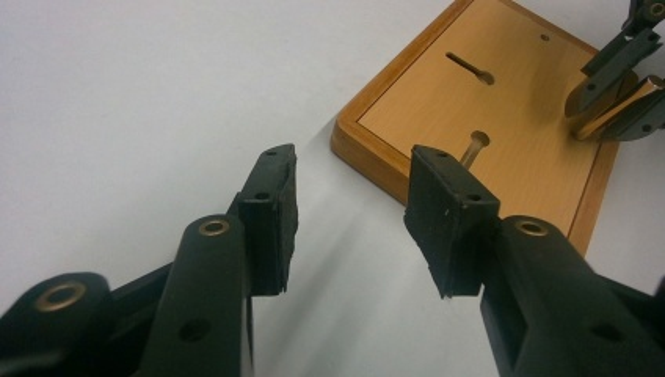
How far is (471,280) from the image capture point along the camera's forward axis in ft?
0.271

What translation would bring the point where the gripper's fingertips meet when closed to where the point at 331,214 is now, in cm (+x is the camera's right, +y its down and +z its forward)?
(-1.0, 1.0, 4.2)

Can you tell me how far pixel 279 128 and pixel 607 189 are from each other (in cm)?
18.8

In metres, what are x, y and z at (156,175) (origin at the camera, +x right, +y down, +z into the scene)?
(-0.077, -0.006, 0.147)

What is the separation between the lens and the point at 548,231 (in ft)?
0.239

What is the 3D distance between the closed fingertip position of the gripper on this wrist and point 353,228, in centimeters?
4.4

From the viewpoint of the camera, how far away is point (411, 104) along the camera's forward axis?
0.168m

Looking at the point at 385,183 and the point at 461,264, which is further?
the point at 385,183

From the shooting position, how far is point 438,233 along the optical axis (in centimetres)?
8.7

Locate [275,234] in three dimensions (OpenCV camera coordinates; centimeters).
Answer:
(-1.4, 1.1, 8.1)

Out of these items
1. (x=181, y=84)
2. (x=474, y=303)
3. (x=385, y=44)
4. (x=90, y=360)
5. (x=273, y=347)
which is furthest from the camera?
(x=385, y=44)

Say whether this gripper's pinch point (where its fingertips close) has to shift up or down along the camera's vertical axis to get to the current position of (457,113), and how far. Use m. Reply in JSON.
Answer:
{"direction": "up", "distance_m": 0.040}

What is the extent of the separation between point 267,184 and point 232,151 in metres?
0.082

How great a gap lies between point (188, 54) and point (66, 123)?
0.068 metres

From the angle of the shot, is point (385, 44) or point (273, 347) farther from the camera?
point (385, 44)

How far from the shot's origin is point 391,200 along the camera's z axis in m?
0.163

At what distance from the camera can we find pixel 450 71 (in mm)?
185

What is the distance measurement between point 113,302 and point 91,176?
10.4 cm

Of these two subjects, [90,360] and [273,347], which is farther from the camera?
[273,347]

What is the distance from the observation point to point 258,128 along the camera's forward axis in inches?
6.64

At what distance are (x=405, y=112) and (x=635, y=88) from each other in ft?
0.351

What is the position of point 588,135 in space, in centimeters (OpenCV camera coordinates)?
(13.3, -2.7, 17.5)

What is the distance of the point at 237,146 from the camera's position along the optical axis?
0.162 meters

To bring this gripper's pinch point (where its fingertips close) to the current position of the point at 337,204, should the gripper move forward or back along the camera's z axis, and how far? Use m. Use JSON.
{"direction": "forward", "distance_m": 0.045}

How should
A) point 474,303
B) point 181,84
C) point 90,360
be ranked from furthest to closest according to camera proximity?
point 181,84, point 474,303, point 90,360

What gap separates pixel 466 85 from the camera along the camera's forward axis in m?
0.182

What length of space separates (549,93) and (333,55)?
0.412 feet
